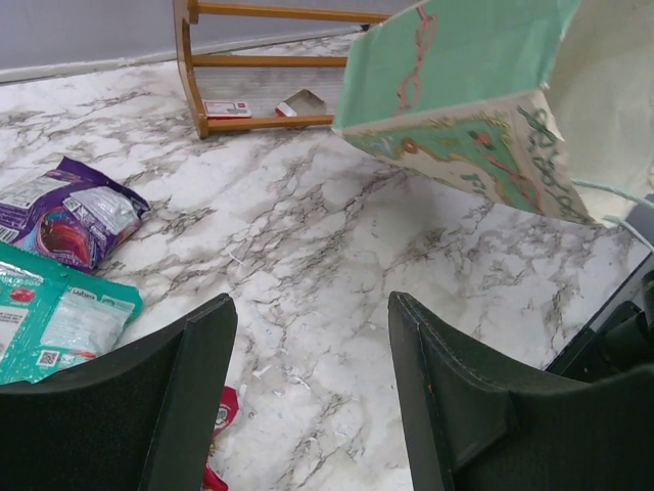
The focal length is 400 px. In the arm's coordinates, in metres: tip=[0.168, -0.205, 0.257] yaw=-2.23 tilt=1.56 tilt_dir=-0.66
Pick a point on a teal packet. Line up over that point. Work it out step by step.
Teal packet: at (64, 316)
Where the gripper would land: (260, 454)
Gap right in the image: about -0.171 m
Gap up in the image: about 0.085 m
Image right, in the arm's axes = (cos(yaw), sin(yaw)) = (cos(-2.23), sin(-2.23)) = (-0.612, -0.790)
Image up, in the arm's axes = (-sin(yaw), cos(yaw)) = (0.790, -0.612)
Move = gap right * image right + gap up * image up = -0.171 * (-0.612, -0.790) + 0.085 * (0.790, -0.612) = (0.172, 0.083) m
New position = tip + move = (0.168, -0.205) + (0.172, 0.083) = (0.340, -0.122) m
Distance to move = sqrt(0.172^2 + 0.083^2) = 0.191 m
Lined up before the move (within 0.02 m)? 0.191 >= 0.02, so no
